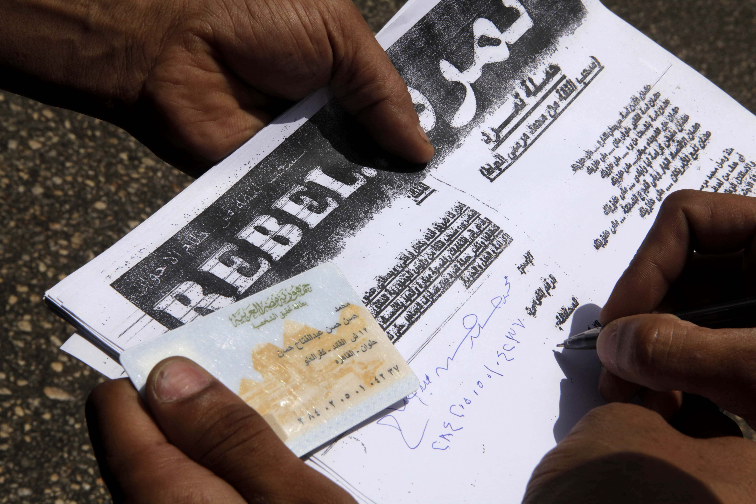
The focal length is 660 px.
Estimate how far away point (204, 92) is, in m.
0.280
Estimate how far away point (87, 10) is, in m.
0.278
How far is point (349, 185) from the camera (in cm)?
27.3
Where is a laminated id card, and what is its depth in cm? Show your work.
Location: (292, 356)
Edges: (125, 351), (415, 376)
Size in pixels = sqrt((415 - 125)^2 + (376 - 351)^2) = 291 px
True size: about 10.1 cm
Depth = focal length * true size / size in pixels = 660 * 10.1 / 291 = 22.9 cm
